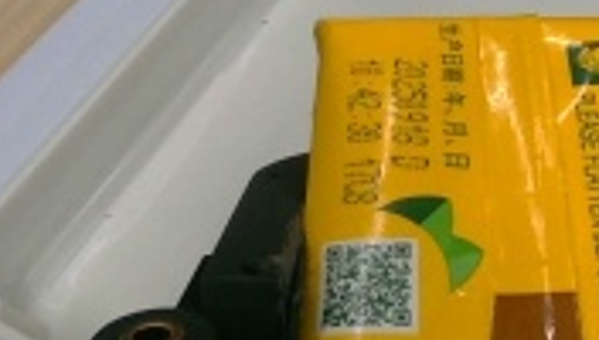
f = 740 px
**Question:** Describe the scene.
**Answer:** A yellow package with a printed date, a QR code and a green leaf design fills the right side of the view. A dark gripper-like part sits next to it at the bottom, over a white surface with a raised edge. A bit of light brown, wood-like surface shows in the top left corner.

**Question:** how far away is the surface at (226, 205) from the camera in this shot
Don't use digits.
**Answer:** Thirty-one centimetres.

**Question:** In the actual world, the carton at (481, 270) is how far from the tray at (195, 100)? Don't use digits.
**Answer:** Twenty-seven centimetres.

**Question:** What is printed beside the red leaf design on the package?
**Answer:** The leaf design is green, not red, and a QR code is printed beside it.

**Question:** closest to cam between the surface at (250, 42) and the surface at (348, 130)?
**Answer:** The surface at (348, 130).

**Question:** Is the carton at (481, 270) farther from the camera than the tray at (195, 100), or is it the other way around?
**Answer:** The tray.

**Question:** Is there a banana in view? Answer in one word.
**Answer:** No

